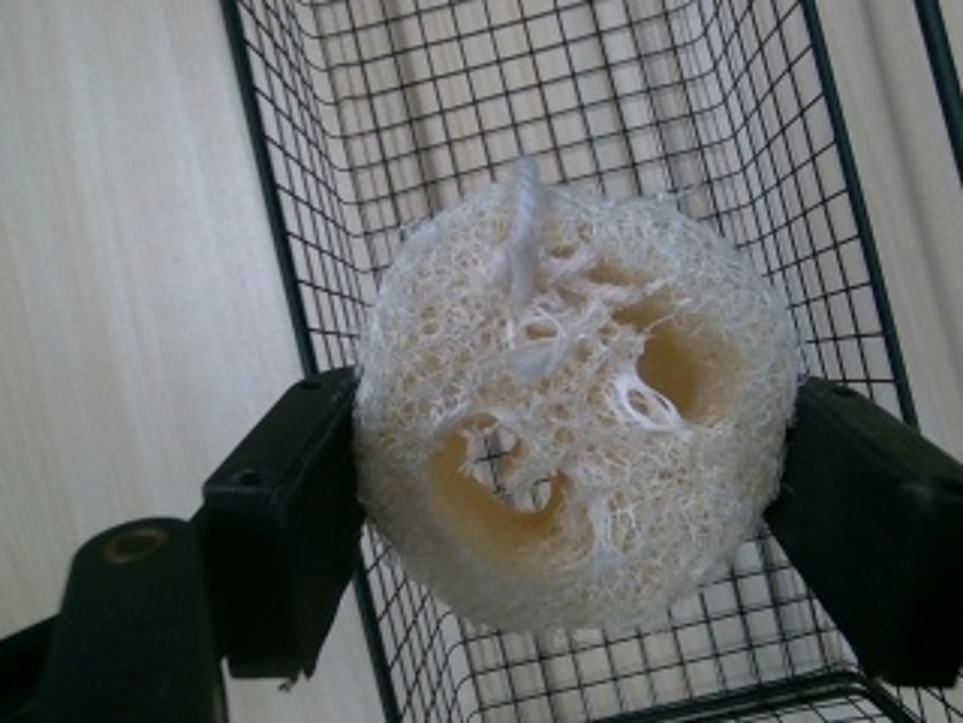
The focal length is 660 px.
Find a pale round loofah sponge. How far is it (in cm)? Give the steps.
Location: (579, 359)
Endpoints: (512, 628), (625, 203)
Apparent size = √((625 - 512)² + (628 - 203)²) = 440 px
Physical size ≈ 5.0 cm
Depth = focal length · physical size / apparent size = 660 · 5.0 / 440 = 7.5 cm
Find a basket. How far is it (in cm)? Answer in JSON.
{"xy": [660, 97], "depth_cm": 24.2}
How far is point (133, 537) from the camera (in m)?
0.064
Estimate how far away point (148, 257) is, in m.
0.252
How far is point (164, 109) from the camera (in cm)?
25.2
